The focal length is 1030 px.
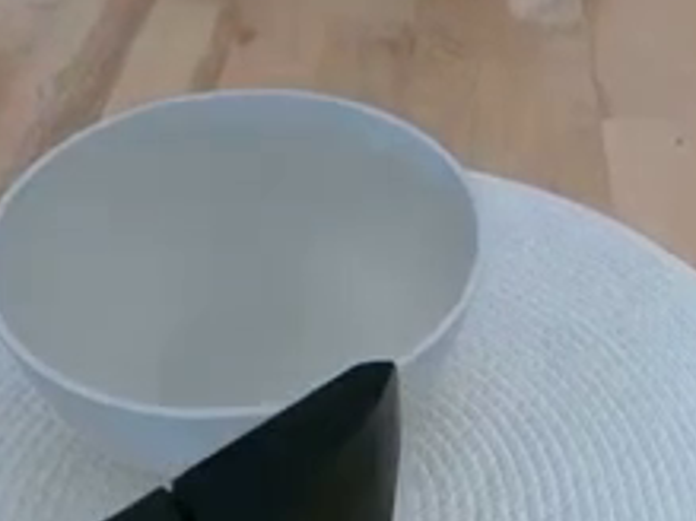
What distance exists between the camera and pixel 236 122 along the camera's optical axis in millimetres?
360

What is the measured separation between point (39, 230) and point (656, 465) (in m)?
0.212

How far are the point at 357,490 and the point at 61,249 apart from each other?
27.7cm

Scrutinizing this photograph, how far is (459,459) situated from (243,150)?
12.9 centimetres

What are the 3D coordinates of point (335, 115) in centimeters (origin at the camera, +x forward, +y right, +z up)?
(35.1, -0.3, 4.9)

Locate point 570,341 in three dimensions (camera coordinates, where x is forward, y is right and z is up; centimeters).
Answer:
(37.2, 8.3, -3.0)

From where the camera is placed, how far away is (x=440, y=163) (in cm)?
32.7

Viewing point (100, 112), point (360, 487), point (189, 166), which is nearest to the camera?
point (360, 487)

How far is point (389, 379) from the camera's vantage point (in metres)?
0.101

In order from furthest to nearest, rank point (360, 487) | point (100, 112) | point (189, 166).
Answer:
1. point (100, 112)
2. point (189, 166)
3. point (360, 487)

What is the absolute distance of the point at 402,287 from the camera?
358 mm

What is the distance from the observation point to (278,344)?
0.371m

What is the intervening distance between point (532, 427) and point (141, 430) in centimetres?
13.4

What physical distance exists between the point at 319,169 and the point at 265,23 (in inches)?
8.10

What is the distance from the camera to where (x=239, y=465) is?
80 mm

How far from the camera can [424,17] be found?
54.6cm

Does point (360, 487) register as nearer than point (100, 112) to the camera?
Yes

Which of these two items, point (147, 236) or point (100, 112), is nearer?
point (147, 236)

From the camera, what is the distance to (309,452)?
0.082 meters

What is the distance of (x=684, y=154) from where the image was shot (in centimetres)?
45.7

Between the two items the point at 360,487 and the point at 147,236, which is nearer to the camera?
the point at 360,487

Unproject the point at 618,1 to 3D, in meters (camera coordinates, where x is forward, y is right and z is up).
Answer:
(0.563, 0.154, 0.148)

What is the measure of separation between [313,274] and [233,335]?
3.5 cm
